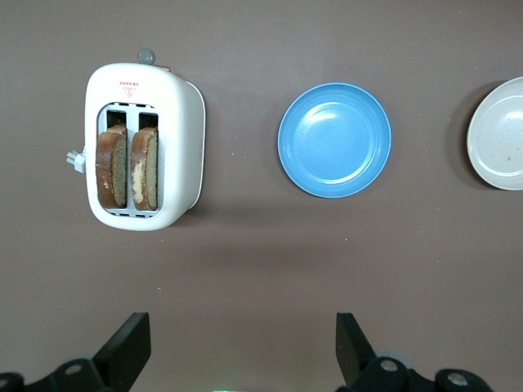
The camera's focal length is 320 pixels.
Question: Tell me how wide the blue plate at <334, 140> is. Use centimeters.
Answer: approx. 19.8cm

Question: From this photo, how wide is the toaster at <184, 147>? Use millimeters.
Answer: approx. 179mm

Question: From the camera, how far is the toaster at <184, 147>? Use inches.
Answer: approx. 16.8in

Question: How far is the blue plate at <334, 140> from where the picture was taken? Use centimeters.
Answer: approx. 56.2cm

